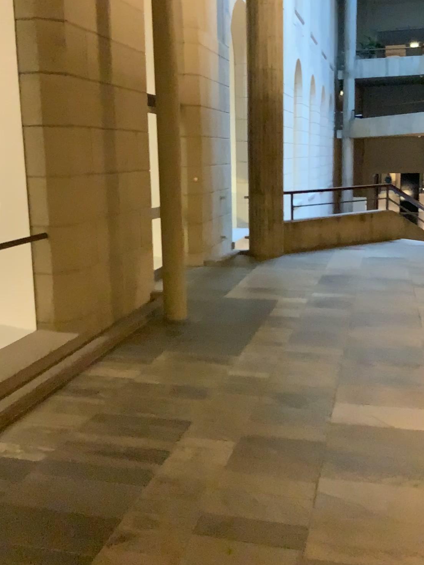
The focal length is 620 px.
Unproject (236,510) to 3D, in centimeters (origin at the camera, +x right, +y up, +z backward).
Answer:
(10, -96, -268)

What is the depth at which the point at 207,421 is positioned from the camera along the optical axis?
356cm

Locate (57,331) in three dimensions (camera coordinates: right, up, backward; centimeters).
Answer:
(-125, -39, -504)

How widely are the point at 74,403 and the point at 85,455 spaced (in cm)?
70

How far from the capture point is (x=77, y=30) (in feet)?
15.4

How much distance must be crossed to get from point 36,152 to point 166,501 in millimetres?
3053

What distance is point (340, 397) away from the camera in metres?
3.83

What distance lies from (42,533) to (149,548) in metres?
0.46

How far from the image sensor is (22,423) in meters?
3.59

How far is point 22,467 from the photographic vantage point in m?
3.09

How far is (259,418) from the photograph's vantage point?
3.59 m

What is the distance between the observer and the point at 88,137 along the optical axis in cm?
489

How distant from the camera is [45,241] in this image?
16.3ft

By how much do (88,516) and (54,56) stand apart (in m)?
3.44

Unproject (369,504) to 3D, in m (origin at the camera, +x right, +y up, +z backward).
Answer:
(0.68, -0.95, -2.70)

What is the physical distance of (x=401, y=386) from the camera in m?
3.97
